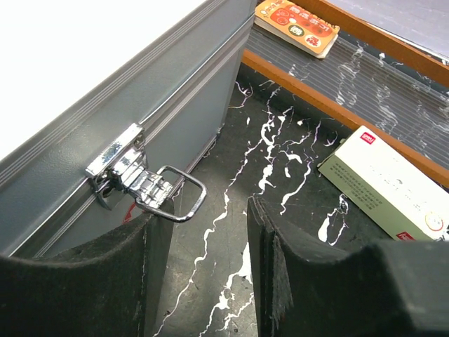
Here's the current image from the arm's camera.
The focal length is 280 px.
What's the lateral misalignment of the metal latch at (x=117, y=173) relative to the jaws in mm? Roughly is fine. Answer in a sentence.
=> I need to move sideways to line up with the metal latch at (x=117, y=173), and the move is 36 millimeters to the left.
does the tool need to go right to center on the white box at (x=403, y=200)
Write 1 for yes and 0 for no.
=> 1
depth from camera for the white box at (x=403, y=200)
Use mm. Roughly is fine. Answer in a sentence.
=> From the lens, the white box at (x=403, y=200) is about 235 millimeters away.
